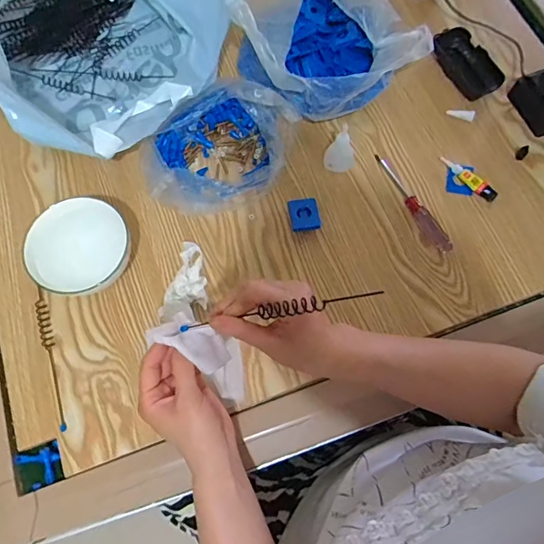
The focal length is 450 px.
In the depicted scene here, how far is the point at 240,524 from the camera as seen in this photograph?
40.0cm

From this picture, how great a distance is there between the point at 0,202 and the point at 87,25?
29.4 centimetres

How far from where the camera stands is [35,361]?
1.670 feet

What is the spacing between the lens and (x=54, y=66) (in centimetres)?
62.1

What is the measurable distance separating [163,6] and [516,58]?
482 millimetres

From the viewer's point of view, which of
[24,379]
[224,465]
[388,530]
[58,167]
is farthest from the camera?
[58,167]

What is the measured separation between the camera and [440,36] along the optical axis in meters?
0.63

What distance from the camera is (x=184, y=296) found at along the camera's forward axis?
20.29 inches

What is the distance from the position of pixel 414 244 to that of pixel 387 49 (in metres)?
0.24

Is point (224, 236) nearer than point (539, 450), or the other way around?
point (539, 450)

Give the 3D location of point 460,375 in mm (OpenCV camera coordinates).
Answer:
(178, 97, 433)

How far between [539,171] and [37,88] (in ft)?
2.23

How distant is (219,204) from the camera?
22.19 inches

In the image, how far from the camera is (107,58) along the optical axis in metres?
0.63

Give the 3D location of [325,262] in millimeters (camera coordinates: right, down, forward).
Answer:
(65, -12, 544)

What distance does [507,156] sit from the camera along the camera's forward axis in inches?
23.29

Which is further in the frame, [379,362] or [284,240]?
[284,240]

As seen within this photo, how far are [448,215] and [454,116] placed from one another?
0.488 ft

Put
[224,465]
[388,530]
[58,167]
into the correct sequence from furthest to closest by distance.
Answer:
1. [58,167]
2. [224,465]
3. [388,530]

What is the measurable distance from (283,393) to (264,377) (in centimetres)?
2.8

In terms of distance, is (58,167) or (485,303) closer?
(485,303)

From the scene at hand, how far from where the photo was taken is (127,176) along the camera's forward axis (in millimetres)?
582

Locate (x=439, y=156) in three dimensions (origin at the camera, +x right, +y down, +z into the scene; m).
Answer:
(0.218, -0.150, 0.588)
